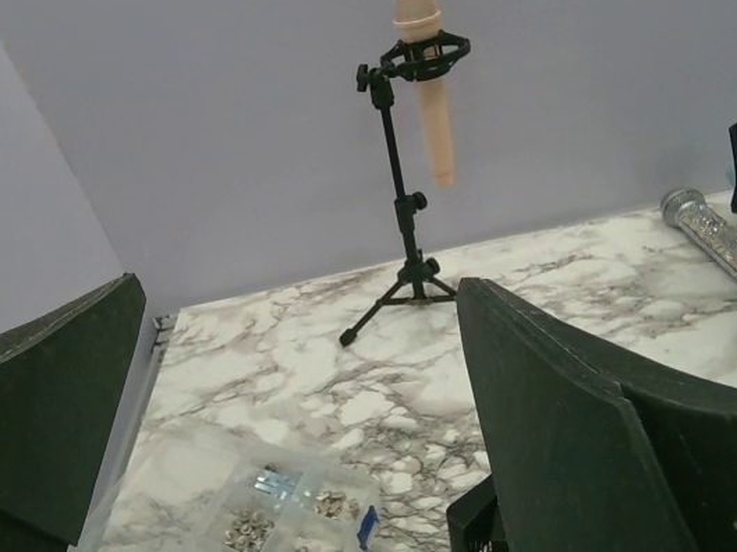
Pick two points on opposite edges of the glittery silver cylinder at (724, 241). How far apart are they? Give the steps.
Actual span ~ 4.0 cm
Endpoints: (711, 257), (735, 229)
Apparent span = sqrt((735 - 711)**2 + (257 - 229)**2) = 37 px
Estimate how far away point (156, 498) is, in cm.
54.4
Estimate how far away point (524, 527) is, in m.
0.102
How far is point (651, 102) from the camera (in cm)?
69.3
